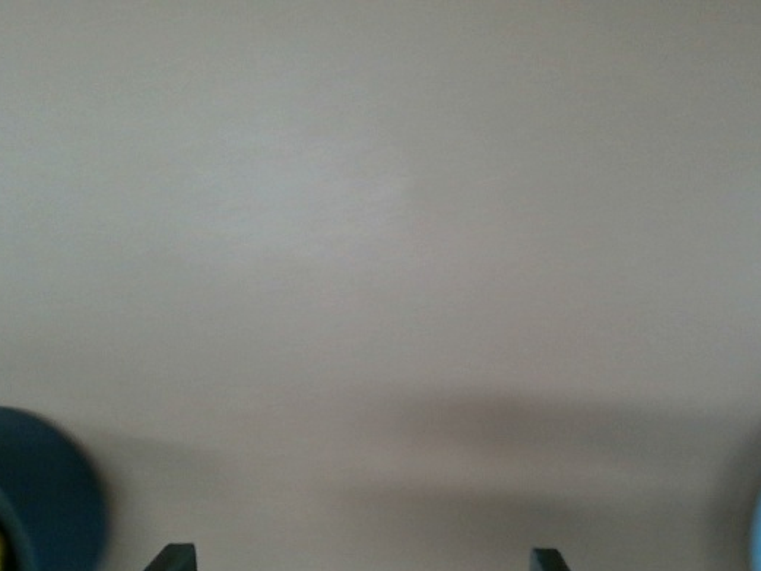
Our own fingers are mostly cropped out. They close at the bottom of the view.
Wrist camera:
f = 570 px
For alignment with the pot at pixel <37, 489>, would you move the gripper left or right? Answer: left
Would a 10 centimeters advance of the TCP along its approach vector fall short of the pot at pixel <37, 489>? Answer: yes
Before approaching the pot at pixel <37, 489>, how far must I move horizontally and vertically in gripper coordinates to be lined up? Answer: left by 20.3 centimeters; down by 3.9 centimeters
